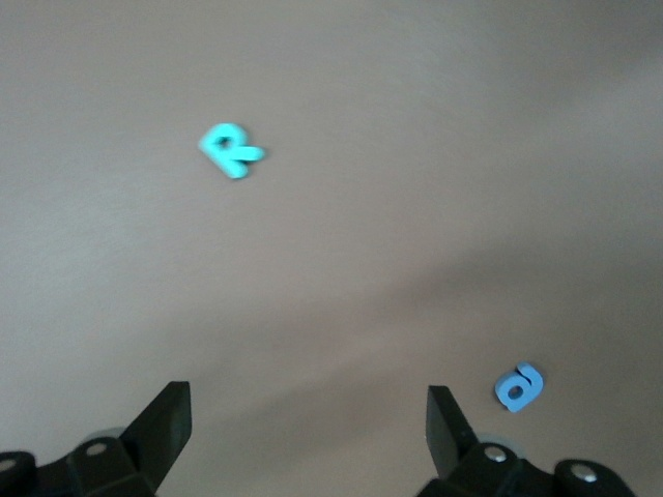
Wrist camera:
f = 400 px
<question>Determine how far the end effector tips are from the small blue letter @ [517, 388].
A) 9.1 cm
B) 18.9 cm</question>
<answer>B</answer>
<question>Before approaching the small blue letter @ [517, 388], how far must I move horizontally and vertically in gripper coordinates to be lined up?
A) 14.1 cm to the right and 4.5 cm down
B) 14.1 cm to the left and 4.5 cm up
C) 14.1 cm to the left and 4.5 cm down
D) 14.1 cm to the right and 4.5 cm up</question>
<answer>A</answer>
